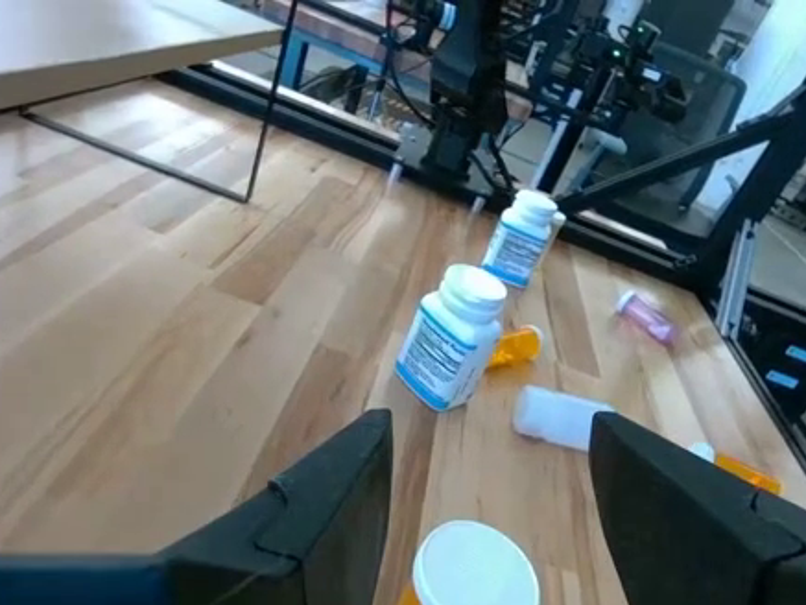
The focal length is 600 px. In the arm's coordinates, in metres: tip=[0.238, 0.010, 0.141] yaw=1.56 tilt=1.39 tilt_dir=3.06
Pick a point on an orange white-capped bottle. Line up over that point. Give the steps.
Orange white-capped bottle: pixel (467, 589)
Where the gripper would land: below the picture
Gap right in the picture ≈ 0.033 m
Gap up in the picture ≈ 0.043 m
Picture right, in the arm's axes = (cos(yaw), sin(yaw)) = (cos(1.56), sin(1.56)) = (0.011, 1.000)
Picture up, in the arm's axes = (-sin(yaw), cos(yaw)) = (-1.000, 0.011)
Move = gap right × picture right + gap up × picture up = 0.033 × (0.011, 1.000) + 0.043 × (-1.000, 0.011) = (-0.043, 0.033) m
Target = tip + move = (0.238, 0.010) + (-0.043, 0.033) = (0.195, 0.043) m
Length of the move = √((-0.043)² + 0.033²) = 0.054 m
Lined up already (within 0.02 m)? 0.054 ≥ 0.02, so no
